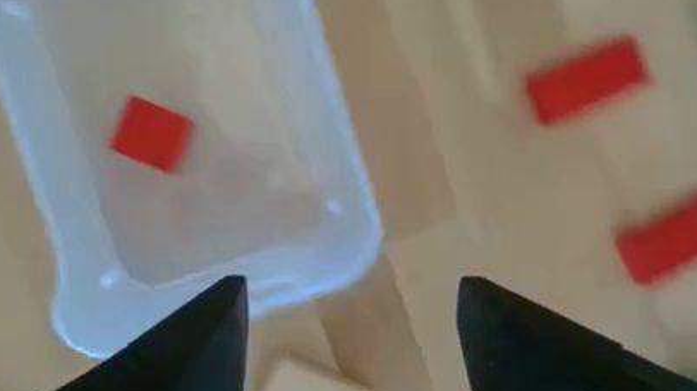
[request] Q: fingertip offset to the red block near 591,78 in gripper frame?
[reply] right 0.154 meters / up 0.020 meters / forward 0.215 meters
[request] Would moving the gripper 0.3 meters in its pointing direction leave it still before the red cube near 151,136?
[reply] nope
[request] For alignment with the red cube near 151,136, what lateral step should the arm take?
[reply] left 0.079 meters
